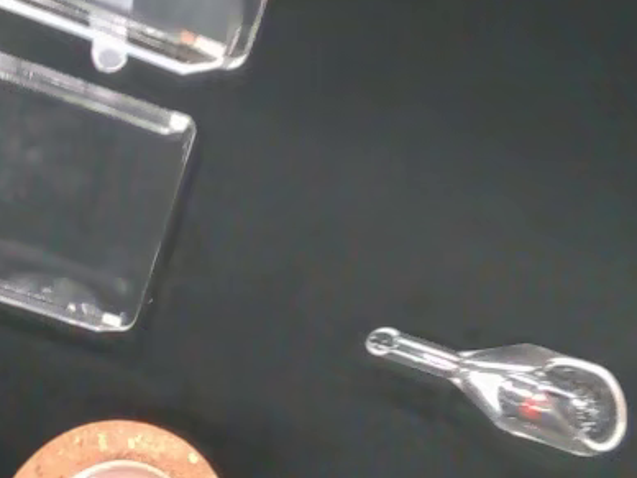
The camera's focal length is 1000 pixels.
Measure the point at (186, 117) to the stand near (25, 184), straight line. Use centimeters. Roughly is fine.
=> 7 cm.
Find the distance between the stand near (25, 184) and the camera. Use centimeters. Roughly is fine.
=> 39 cm.
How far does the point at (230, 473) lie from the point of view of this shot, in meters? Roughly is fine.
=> 0.37 m.
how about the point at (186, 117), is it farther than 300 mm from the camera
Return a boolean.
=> True
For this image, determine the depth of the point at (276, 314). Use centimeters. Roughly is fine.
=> 40 cm.
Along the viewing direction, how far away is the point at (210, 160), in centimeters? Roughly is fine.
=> 41 cm.
